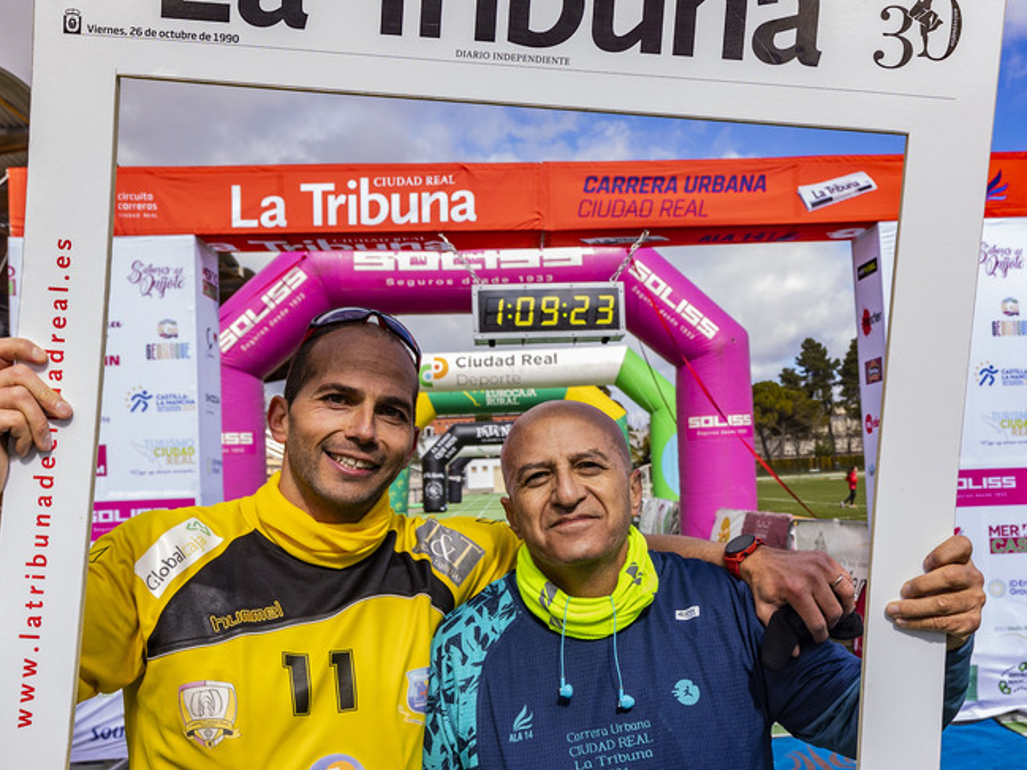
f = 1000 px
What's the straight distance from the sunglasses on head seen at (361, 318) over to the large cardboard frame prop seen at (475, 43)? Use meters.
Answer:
around 0.472 meters
